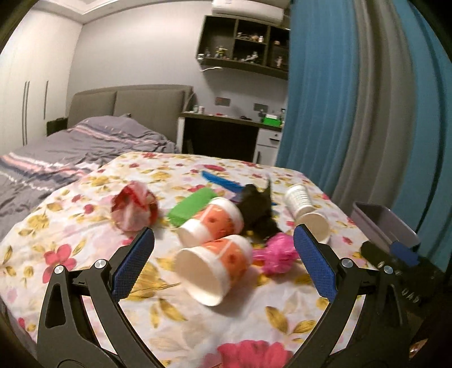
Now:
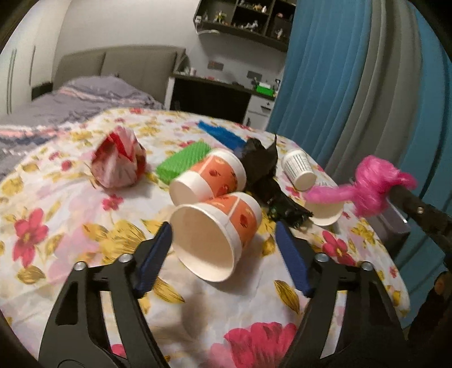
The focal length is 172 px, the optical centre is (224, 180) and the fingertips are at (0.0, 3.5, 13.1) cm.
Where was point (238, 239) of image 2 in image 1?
[226, 274]
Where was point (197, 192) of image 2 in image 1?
[198, 236]
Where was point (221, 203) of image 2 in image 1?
[214, 246]
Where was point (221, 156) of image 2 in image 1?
[220, 204]
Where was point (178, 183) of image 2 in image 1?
[184, 229]
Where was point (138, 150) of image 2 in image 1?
[150, 200]
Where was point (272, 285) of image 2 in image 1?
[263, 310]
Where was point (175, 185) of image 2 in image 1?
[182, 230]
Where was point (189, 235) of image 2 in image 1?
[190, 270]
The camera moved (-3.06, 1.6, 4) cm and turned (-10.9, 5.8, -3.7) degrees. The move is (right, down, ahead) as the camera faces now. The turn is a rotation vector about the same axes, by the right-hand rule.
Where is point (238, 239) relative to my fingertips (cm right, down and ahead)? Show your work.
In image 1: (226, 274)
Lens distortion: significant, but it mostly cancels in the depth
With the camera's turn undone = (226, 274) rotated by (10.9, -5.8, 3.7) degrees = (204, 235)
Disparity in x = 204 − 238 = -34 px
Pixels from centre = 204 − 224 = -20 px
Depth = (focal length × move right − pixels from centre × move ahead) / disparity = (172 × (-3.06) − (-20) × 4) / (-34) = (-526.32 − (-80)) / (-34) = -446.32 / (-34) = 13.1 cm
Right of the camera ≈ 1.1 cm
Down from the camera ≈ 4.7 cm
From the fingertips = (right, down, depth) − fingertips = (1.1, 4.7, 13.1) − (0.0, 3.5, 13.1) = (1.1, 1.2, 0.0) cm
Would the fingertips close on that exact spot? maybe
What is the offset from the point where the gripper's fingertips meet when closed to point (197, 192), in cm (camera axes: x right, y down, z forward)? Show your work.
In image 1: (198, 236)
Lens distortion: too large to triangulate
Depth by eye ≈ 17.7 cm
Right of the camera = (x − centre x) × depth / focal length = (197 − 224) × 17.7 / 172 = -2.8 cm
Down from the camera = (y − centre y) × depth / focal length = (192 − 180) × 17.7 / 172 = 1.2 cm
From the fingertips = (right, down, depth) − fingertips = (-2.8, 1.2, 17.7) − (0.0, 3.5, 13.1) = (-2.8, -2.3, 4.6) cm
Would the fingertips close on that exact spot? no
